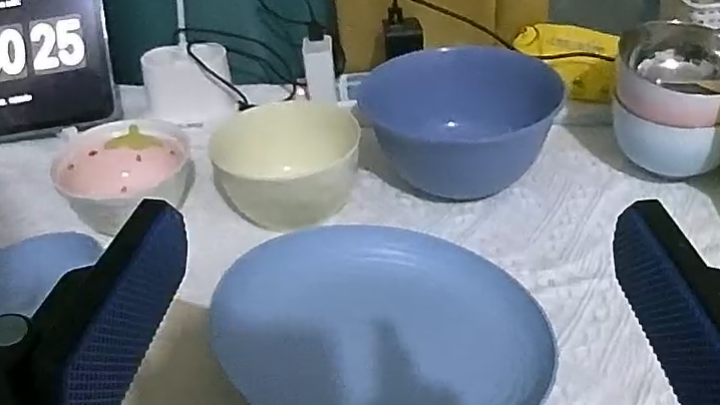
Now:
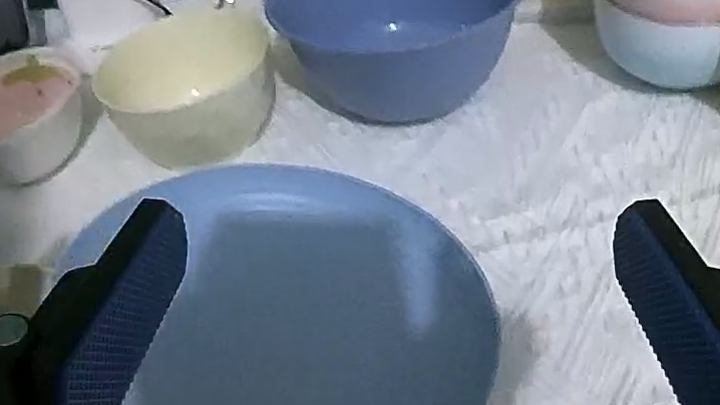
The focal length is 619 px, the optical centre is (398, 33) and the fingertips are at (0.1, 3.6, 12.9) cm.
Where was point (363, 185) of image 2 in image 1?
[437, 241]
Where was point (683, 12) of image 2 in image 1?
[682, 118]
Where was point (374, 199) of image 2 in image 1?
[453, 251]
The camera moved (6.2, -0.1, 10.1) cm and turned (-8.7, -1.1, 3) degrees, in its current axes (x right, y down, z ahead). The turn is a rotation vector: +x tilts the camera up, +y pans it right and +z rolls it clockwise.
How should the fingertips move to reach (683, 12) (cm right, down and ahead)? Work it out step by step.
In image 1: (682, 118)
Lens distortion: too large to triangulate
Depth ~ 32.1 cm
Right of the camera ~ 16.0 cm
Down from the camera ~ -1.2 cm
Offset = (right, down, depth) - fingertips = (16.0, -1.2, 32.1) - (0.1, 3.6, 12.9) = (15.9, -4.8, 19.2) cm
Between the fingers? no
